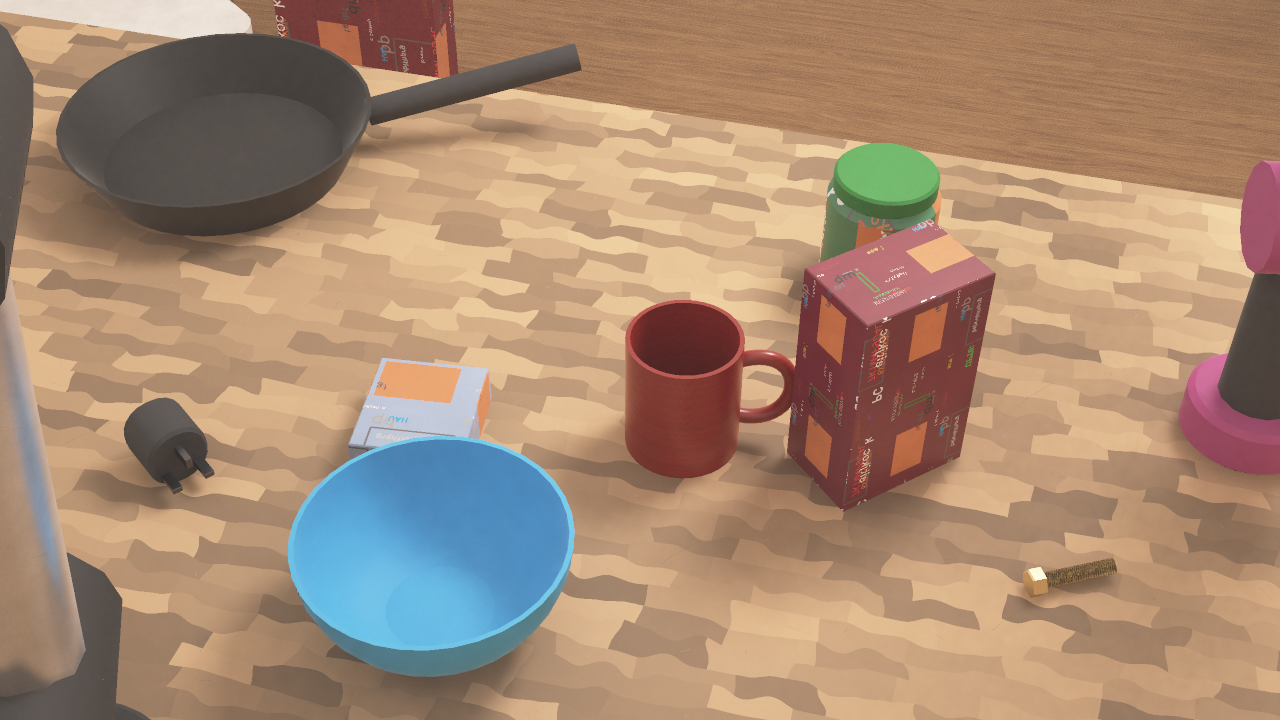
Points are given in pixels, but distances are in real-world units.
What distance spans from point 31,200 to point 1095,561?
2.721 ft

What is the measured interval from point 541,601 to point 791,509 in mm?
209

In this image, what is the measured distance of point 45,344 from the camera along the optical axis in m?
1.149

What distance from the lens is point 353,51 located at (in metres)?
2.606

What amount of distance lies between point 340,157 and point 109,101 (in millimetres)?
225

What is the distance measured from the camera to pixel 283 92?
1.373m

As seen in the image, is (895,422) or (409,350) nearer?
(895,422)

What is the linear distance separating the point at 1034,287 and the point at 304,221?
0.547 m

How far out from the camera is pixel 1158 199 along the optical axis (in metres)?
1.285

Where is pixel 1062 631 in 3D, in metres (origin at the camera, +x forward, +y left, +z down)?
(0.970, -0.248, 0.159)

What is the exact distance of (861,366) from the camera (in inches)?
37.62

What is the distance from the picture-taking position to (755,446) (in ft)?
3.547

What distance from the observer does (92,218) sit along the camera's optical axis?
1.256m

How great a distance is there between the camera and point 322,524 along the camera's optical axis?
0.965 meters

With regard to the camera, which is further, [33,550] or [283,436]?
[283,436]

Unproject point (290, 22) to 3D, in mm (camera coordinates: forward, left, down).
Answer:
(2600, 550, -531)

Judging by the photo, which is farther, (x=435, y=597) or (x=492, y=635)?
(x=435, y=597)
